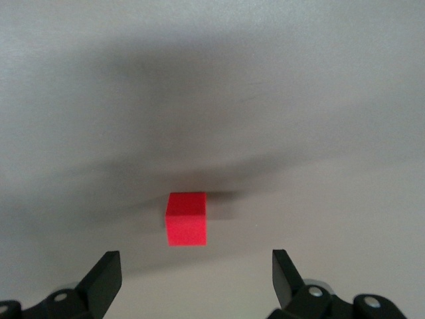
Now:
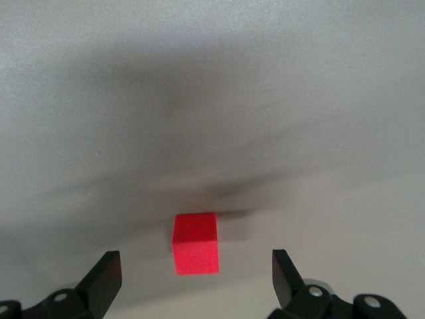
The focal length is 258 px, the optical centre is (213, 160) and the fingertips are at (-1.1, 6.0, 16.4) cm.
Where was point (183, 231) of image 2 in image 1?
[175, 208]
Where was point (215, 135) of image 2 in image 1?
[208, 122]
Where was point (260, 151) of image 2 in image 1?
[250, 138]
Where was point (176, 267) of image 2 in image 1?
[168, 239]
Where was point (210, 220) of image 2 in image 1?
[201, 199]
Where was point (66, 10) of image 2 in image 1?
[79, 6]
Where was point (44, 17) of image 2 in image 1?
[60, 11]
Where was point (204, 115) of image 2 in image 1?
[198, 103]
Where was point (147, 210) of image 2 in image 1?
[144, 188]
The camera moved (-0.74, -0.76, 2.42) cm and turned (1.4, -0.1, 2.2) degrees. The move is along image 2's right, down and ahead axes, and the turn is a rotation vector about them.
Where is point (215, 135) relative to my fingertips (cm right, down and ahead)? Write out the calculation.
Same point in image 1: (208, 122)
Lens distortion: small
With the camera's turn undone = (208, 122) rotated by (-1.4, 0.1, -2.2) degrees = (207, 129)
Disparity in x = 207 - 215 = -8 px, too small to triangulate
Depth by eye ~ 19.1 cm
Right of the camera = (x - centre x) * depth / focal length = (215 - 213) * 19.1 / 258 = 0.1 cm
Down from the camera = (y - centre y) * depth / focal length = (135 - 160) * 19.1 / 258 = -1.9 cm
From the fingertips = (right, down, depth) - fingertips = (0.1, -1.9, 19.1) - (-1.1, 6.0, 16.4) = (1.2, -7.9, 2.7) cm
Between the fingers? no
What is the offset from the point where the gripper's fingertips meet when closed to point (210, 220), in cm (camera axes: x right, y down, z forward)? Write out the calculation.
Same point in image 1: (201, 199)
Lens distortion: small
With the camera's turn undone = (201, 199) rotated by (-1.4, 0.1, -2.2) degrees = (203, 206)
Disparity in y = 206 - 220 = -14 px
Pixels from centre = 206 - 160 = 46 px
Depth = (focal length * move down - pixels from centre * move ahead) / disparity = (258 * (-0.76) - 46 * 2.42) / (-14) = (-196.08 - 111.32) / (-14) = -307.4 / (-14) = 22.0 cm
Right of the camera = (x - centre x) * depth / focal length = (210 - 213) * 22.0 / 258 = -0.3 cm
Down from the camera = (y - centre y) * depth / focal length = (220 - 160) * 22.0 / 258 = 5.1 cm
From the fingertips = (right, down, depth) - fingertips = (-0.3, 5.1, 22.0) - (-1.1, 6.0, 16.4) = (0.8, -0.9, 5.6) cm
Between the fingers? no
